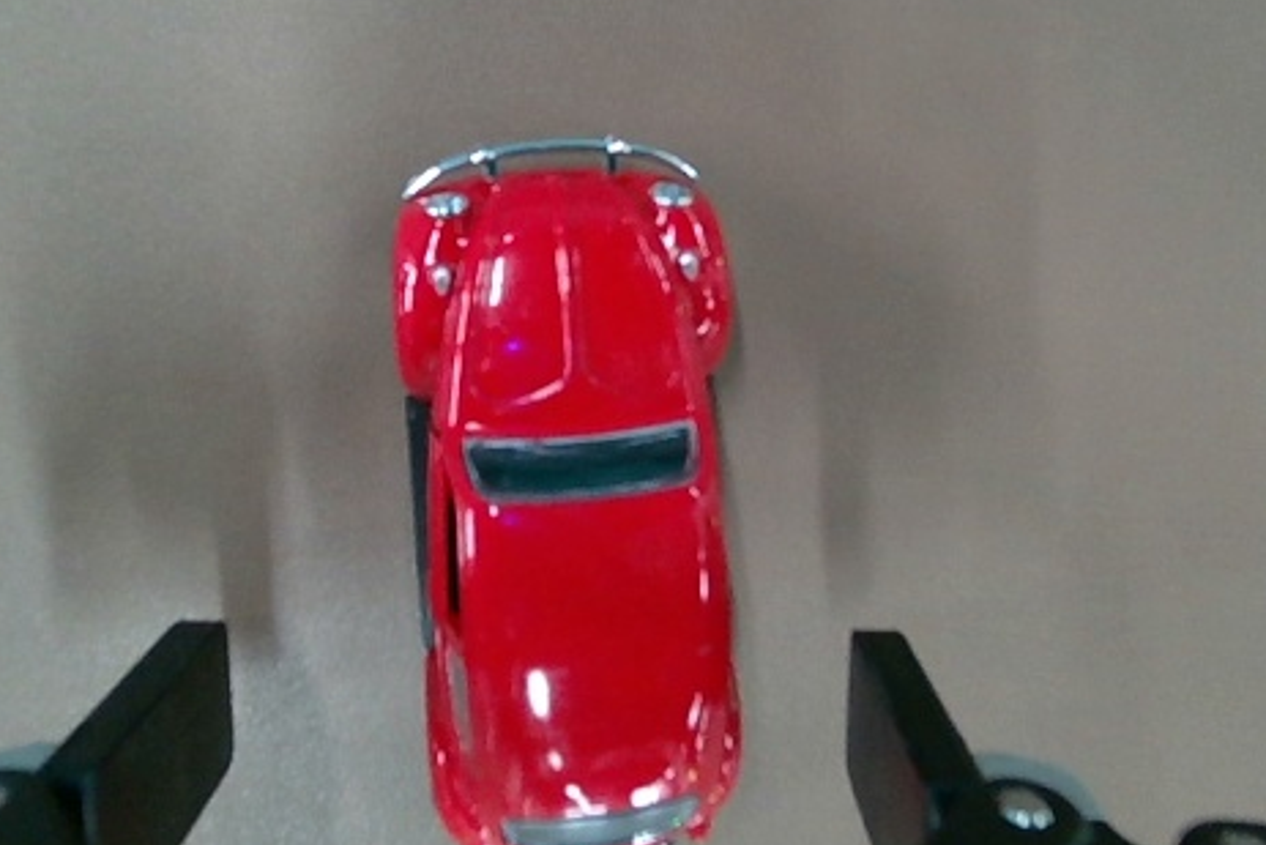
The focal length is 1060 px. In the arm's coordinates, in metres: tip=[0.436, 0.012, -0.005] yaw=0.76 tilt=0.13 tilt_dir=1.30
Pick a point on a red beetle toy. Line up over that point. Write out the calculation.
Red beetle toy: at (567, 564)
Spot straight below the gripper: (549, 651)
Offset right in the image ≈ 0.001 m
Offset up in the image ≈ 0.025 m
Image right, in the arm's axes = (cos(yaw), sin(yaw)) = (cos(0.76), sin(0.76)) = (0.725, 0.689)
Image up, in the arm's axes = (-sin(yaw), cos(yaw)) = (-0.689, 0.725)
Move = offset right × image right + offset up × image up = 0.001 × (0.725, 0.689) + 0.025 × (-0.689, 0.725) = (-0.017, 0.019) m
New position = tip + move = (0.436, 0.012) + (-0.017, 0.019) = (0.419, 0.031) m
Distance to move = √((-0.017)² + 0.019²) = 0.025 m
Lined up before the move (within 0.02 m)? 0.025 ≥ 0.02, so no
